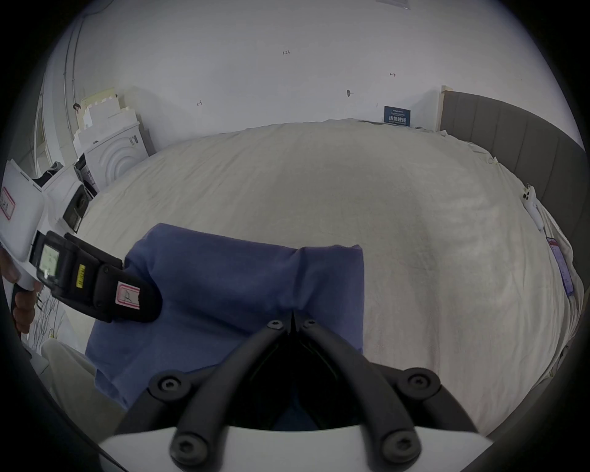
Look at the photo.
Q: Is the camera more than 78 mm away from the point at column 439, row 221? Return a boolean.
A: true
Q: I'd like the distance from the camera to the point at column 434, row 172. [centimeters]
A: 27.4 cm
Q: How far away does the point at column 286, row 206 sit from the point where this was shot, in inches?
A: 9.0 in
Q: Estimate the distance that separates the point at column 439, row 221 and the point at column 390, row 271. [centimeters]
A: 12.3 cm
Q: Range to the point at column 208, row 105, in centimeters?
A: 87.5 cm
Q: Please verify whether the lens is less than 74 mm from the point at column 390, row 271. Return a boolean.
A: false
